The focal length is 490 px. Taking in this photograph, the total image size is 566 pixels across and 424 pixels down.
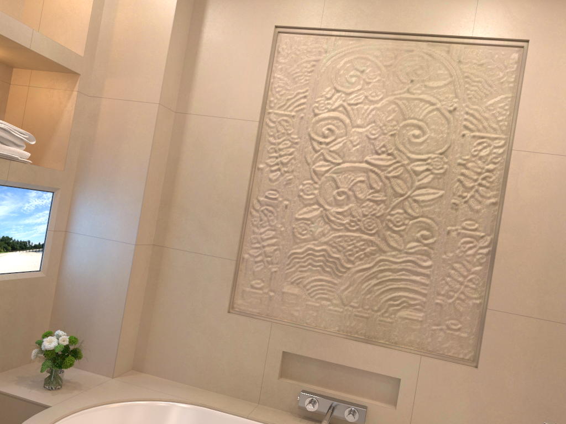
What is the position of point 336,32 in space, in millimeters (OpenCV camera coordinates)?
(239, -795, 2173)

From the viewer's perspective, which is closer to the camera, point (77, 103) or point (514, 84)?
point (514, 84)

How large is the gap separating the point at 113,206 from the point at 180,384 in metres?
0.86

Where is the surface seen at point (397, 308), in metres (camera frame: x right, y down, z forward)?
(0.48, 0.40, 2.05)

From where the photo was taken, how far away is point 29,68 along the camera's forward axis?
2256mm

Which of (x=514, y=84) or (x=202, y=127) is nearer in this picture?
(x=514, y=84)

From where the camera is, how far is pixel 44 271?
7.20ft

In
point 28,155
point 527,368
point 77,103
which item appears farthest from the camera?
point 77,103

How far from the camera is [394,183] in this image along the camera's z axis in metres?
2.09

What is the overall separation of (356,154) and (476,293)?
75 cm

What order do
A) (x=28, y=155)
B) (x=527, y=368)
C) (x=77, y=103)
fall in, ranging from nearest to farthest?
(x=527, y=368), (x=28, y=155), (x=77, y=103)

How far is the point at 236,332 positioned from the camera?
2196 mm

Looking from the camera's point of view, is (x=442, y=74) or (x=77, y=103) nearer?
(x=442, y=74)

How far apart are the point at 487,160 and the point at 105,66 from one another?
5.72 feet

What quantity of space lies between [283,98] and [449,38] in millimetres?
745

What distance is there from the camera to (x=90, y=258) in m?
2.24

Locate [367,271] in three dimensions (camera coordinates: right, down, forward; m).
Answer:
(0.36, 0.25, 2.10)

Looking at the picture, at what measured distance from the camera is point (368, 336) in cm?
207

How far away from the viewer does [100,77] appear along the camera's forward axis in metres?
2.28

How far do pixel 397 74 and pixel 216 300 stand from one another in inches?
50.3

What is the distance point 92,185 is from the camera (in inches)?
88.8

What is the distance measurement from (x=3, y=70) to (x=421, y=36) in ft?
6.20

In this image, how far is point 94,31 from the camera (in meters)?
2.26
